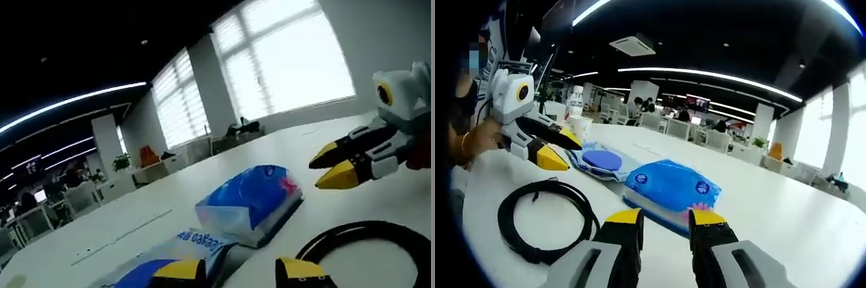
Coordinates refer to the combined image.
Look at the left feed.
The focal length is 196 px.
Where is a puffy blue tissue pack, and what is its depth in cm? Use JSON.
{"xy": [249, 197], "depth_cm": 23.7}
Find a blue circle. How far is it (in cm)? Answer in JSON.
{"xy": [138, 285], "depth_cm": 16.1}
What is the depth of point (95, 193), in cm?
214.3
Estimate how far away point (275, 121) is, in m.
2.553
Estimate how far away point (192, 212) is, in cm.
39.8
